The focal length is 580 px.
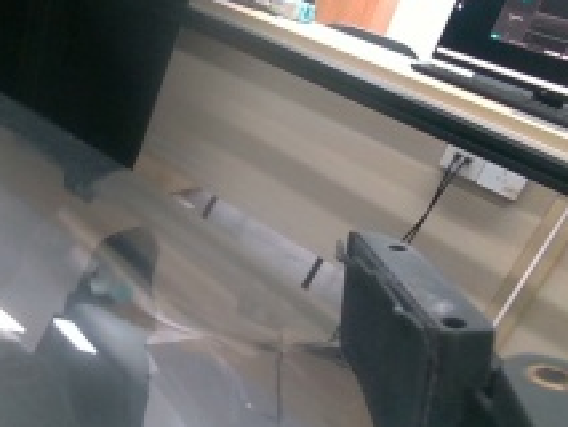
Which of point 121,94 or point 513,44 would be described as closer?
point 121,94

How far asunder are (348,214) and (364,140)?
0.610 ft

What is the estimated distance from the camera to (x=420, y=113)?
0.99m

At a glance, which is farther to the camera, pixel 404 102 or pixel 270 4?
pixel 270 4

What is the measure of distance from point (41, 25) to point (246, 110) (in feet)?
1.83

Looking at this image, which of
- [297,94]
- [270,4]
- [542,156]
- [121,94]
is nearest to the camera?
[542,156]

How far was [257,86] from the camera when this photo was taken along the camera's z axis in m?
1.52

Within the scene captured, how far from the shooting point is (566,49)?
59.56 inches

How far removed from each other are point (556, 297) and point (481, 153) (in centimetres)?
50.8

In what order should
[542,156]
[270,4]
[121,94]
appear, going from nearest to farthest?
[542,156]
[121,94]
[270,4]

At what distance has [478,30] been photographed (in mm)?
1604

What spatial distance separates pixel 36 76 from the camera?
142.8 centimetres

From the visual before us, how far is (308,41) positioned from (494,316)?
74.0cm

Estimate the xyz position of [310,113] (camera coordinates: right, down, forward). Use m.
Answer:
(0.059, -0.244, 1.467)

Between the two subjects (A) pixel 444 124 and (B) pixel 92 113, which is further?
(B) pixel 92 113

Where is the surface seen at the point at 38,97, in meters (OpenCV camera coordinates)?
(-0.639, -0.304, 1.451)

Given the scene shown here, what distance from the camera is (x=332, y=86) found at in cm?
105.9

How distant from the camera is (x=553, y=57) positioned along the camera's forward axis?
1531 millimetres

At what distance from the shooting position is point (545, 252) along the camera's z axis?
4.208 ft

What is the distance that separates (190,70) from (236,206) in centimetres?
40.0

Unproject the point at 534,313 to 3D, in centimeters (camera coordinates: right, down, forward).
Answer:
(53.0, 21.7, 132.4)

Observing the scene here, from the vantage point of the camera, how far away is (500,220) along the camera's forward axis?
1.30 m

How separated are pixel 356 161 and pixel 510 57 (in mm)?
501
